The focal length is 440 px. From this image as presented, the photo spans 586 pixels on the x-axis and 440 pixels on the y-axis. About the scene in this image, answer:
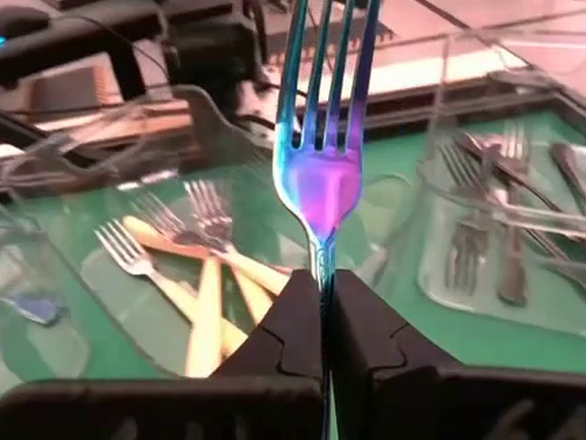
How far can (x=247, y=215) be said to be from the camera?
0.406m

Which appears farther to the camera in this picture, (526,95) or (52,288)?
(526,95)

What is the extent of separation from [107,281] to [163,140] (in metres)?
0.172

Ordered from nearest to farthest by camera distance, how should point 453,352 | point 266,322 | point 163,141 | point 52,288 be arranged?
1. point 266,322
2. point 453,352
3. point 52,288
4. point 163,141

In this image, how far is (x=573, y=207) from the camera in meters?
0.398

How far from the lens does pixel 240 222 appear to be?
1.312ft

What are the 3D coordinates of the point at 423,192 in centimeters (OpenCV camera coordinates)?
(12.5, -2.7, 42.5)

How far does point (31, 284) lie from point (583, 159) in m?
0.530

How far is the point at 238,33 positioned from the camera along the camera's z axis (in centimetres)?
38.9

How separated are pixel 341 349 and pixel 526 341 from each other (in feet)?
0.891

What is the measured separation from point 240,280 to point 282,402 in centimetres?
30.0

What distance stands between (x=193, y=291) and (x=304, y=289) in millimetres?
260

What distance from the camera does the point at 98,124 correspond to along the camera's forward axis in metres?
0.490

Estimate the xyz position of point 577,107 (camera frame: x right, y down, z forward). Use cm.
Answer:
(28.9, -11.4, 45.7)

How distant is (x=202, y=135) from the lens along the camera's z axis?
0.451 metres

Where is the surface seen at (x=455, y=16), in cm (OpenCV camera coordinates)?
(110.1, -138.6, 301.2)

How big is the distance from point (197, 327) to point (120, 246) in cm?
13.6

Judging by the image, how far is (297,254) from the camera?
367 millimetres

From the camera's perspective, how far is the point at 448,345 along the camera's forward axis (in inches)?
11.68

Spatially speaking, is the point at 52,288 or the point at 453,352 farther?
the point at 52,288

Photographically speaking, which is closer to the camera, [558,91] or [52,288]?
[52,288]

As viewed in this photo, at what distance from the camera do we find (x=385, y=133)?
19.81 inches

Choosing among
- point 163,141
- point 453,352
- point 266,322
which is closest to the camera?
point 266,322
